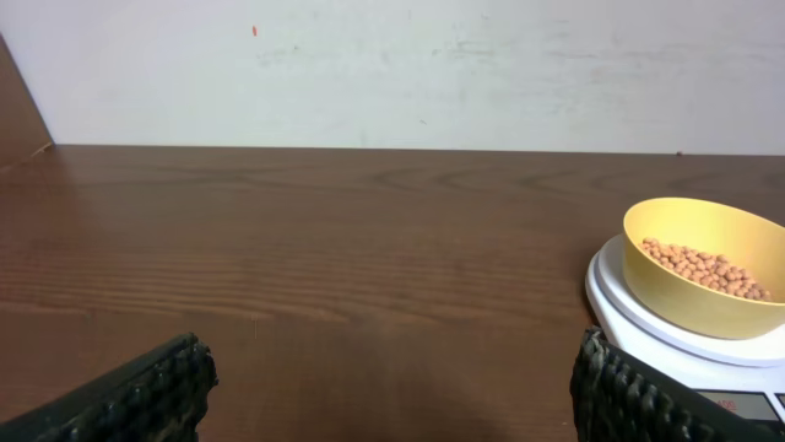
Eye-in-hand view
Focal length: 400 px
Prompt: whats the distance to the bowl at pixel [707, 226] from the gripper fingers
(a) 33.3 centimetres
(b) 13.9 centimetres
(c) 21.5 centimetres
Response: a

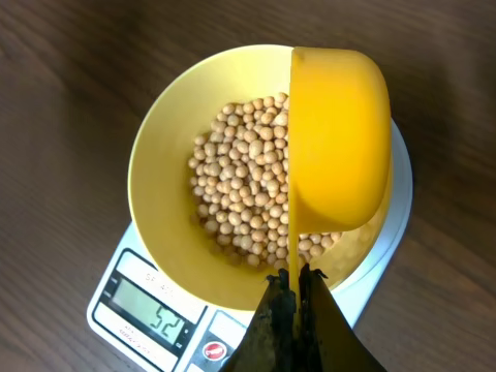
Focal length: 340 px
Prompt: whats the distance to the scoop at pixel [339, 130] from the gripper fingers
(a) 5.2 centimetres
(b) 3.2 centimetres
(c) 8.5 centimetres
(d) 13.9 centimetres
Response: a

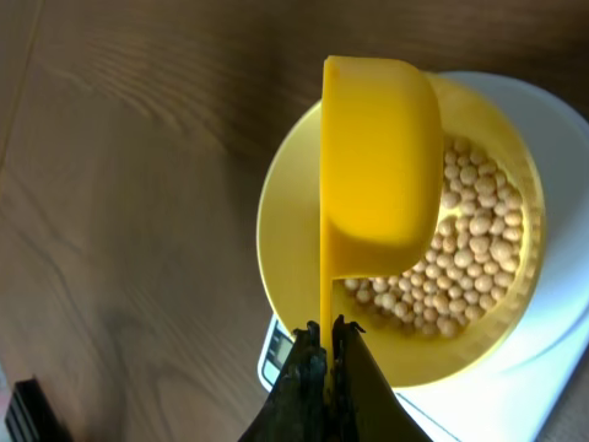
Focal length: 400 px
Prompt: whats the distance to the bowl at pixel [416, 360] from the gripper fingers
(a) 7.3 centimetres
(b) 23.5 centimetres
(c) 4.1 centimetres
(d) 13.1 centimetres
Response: a

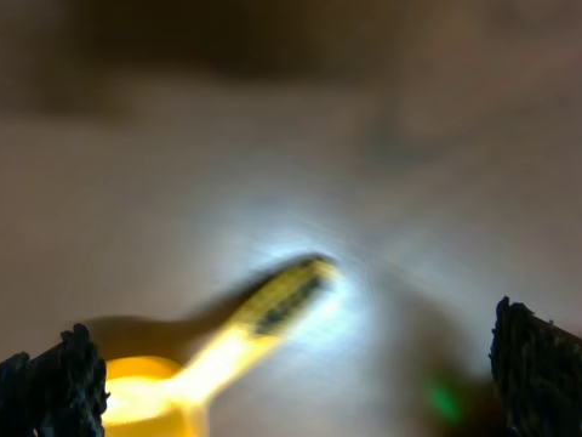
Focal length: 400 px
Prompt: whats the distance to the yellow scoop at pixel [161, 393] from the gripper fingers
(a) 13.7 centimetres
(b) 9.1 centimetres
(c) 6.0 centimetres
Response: a

